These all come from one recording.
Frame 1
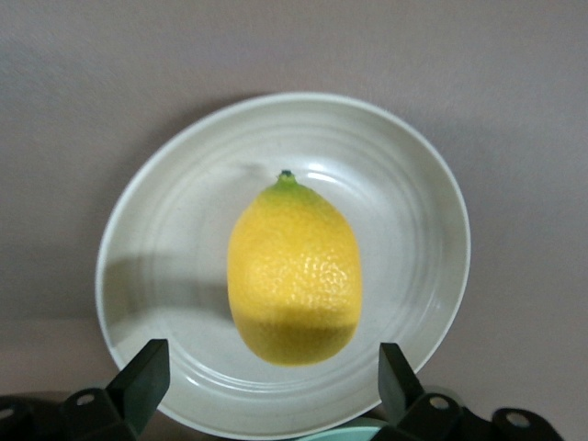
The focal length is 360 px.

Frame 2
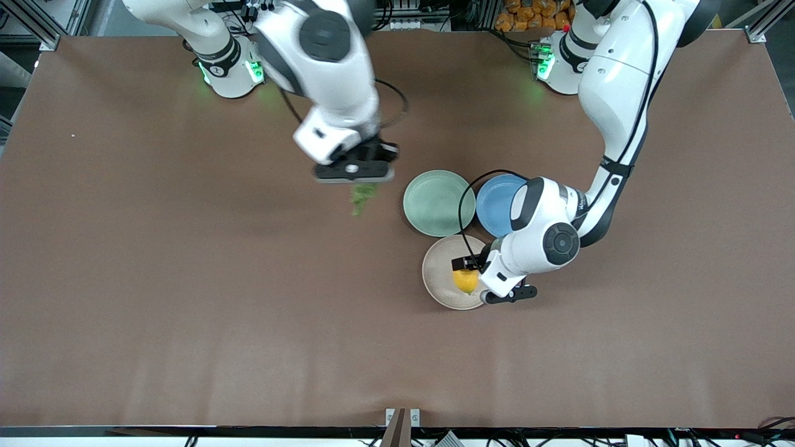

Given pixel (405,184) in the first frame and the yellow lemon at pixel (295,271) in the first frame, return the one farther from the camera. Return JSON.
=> {"estimate": "pixel (405,184) in the first frame"}
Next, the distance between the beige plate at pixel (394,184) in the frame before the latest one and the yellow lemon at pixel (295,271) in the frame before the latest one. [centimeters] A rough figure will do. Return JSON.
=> {"estimate_cm": 9}
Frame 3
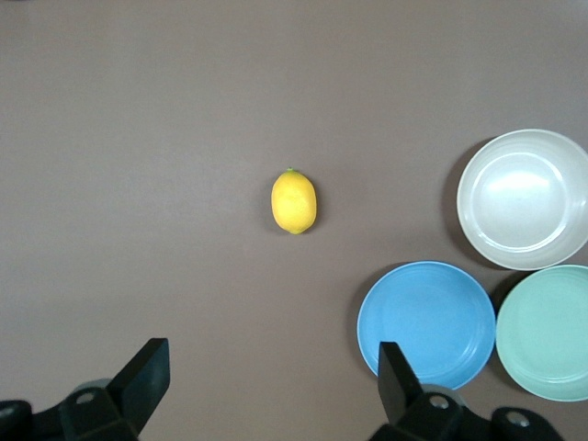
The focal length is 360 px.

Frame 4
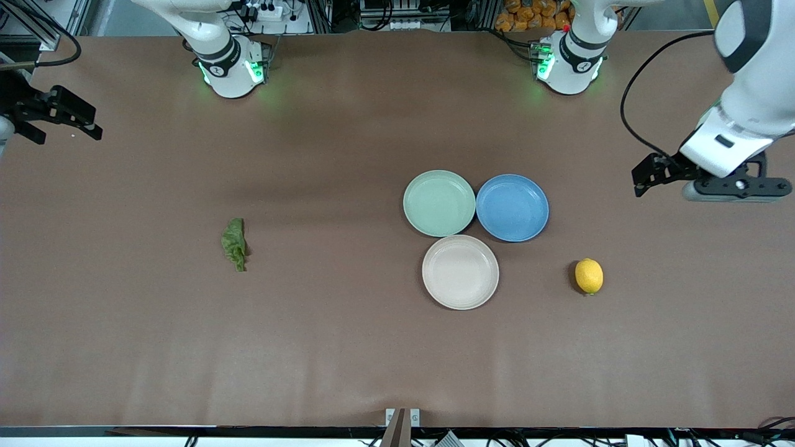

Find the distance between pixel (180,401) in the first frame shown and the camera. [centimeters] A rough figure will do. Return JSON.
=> {"estimate_cm": 19}
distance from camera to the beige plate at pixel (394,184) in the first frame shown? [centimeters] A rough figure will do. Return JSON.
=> {"estimate_cm": 19}
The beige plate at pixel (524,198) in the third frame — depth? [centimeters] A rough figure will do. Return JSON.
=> {"estimate_cm": 51}
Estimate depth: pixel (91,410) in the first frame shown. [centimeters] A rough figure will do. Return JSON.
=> {"estimate_cm": 10}
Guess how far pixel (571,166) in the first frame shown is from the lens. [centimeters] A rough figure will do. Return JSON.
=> {"estimate_cm": 23}
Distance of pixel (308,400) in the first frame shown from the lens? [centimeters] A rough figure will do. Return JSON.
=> {"estimate_cm": 22}
